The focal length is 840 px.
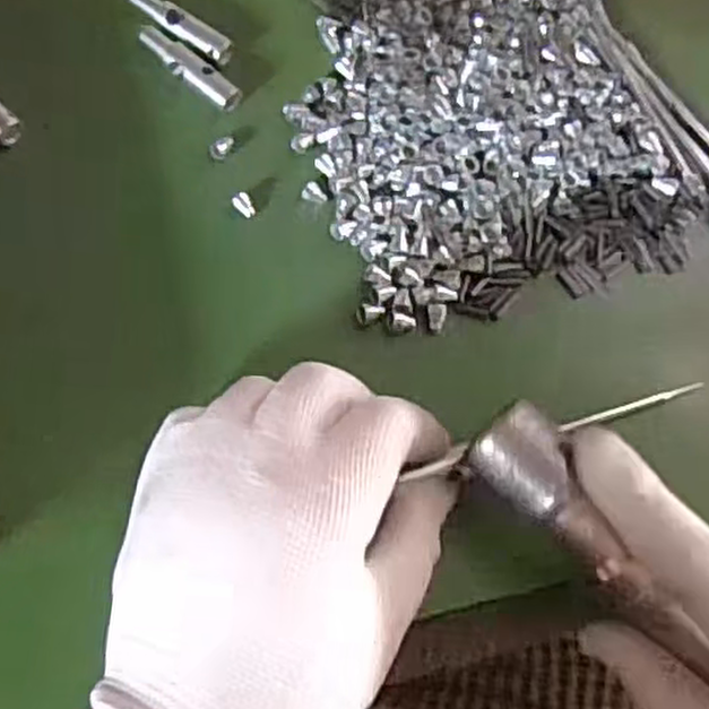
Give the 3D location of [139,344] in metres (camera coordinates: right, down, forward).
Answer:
(-0.080, -0.004, 0.308)

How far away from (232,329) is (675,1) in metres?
0.246

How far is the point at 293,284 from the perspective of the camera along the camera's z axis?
1.043 ft

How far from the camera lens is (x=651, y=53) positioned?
36.3 centimetres

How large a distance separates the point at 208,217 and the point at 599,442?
6.44 inches

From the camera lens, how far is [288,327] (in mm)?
314

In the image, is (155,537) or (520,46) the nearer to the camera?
(155,537)

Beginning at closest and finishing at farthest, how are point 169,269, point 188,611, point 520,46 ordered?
point 188,611
point 169,269
point 520,46

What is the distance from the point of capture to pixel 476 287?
319 millimetres

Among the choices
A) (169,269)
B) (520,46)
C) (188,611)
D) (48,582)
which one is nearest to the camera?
(188,611)

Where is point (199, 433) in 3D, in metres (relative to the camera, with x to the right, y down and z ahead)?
(-0.048, 0.024, 0.258)

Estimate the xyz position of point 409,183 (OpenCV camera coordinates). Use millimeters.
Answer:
(21, -67, 327)

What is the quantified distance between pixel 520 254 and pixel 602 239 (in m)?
0.033

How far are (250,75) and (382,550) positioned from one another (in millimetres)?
199

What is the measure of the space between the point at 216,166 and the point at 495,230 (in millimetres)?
112

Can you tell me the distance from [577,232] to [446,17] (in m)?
0.107

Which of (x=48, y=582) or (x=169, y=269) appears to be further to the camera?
(x=169, y=269)

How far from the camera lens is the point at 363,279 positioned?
1.037ft

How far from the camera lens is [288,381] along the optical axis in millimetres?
264

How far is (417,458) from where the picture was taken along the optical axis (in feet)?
0.880

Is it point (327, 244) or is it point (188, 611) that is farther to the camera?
point (327, 244)

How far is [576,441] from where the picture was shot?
266 mm

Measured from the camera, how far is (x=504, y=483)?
269 mm
